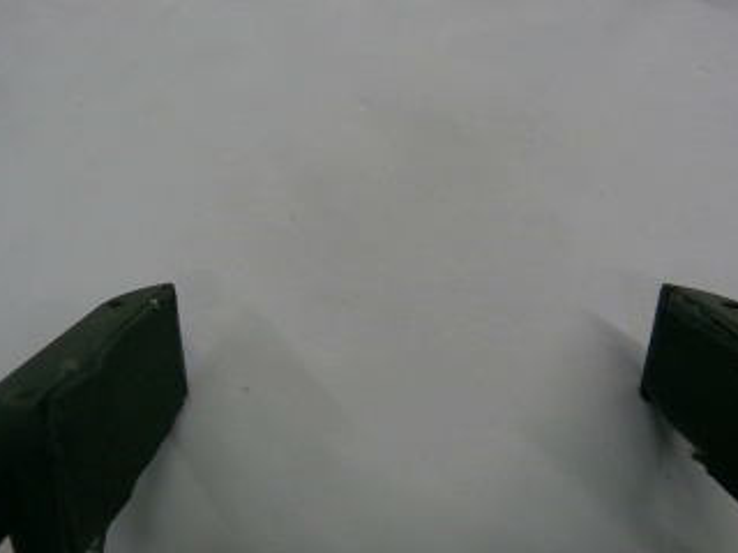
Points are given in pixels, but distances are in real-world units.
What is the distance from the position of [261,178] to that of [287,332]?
0.04m

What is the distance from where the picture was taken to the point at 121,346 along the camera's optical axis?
67mm

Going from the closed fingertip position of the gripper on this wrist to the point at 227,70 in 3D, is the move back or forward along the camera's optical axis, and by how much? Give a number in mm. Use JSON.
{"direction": "forward", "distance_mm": 25}

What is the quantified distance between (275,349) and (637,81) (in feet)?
0.39

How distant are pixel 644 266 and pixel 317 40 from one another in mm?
105

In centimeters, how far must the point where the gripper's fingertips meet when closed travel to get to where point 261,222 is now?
3.8

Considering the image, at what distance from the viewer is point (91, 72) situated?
138 millimetres

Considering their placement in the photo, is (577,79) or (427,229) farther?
(577,79)

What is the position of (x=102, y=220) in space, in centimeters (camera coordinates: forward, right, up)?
(11.5, -6.2, 1.3)

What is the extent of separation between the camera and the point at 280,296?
0.11 meters

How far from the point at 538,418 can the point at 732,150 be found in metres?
0.09

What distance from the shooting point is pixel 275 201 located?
117 mm

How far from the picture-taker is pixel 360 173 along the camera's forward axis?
0.397ft

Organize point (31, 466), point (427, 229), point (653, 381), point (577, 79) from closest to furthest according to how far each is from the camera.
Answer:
point (31, 466) → point (653, 381) → point (427, 229) → point (577, 79)

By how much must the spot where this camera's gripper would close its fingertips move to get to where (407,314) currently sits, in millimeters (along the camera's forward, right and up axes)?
(-9, -1, -1)

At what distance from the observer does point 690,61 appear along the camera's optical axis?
0.14 meters

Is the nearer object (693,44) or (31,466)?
(31,466)

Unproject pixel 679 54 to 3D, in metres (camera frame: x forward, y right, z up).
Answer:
(0.140, 0.087, 0.063)

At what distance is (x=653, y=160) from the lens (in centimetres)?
12.2

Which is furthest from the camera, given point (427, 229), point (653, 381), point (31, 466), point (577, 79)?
point (577, 79)

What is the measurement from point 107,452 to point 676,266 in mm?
113

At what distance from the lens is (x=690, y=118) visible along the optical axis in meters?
0.13

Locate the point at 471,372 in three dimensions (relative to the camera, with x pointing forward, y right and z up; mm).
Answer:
(98, 20, -19)

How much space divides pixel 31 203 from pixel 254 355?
68 millimetres

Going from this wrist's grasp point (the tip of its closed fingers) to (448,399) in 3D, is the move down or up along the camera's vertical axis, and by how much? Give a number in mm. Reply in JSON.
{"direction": "down", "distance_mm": 17}

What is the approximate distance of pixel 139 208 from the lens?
0.12 meters

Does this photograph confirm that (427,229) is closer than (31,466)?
No
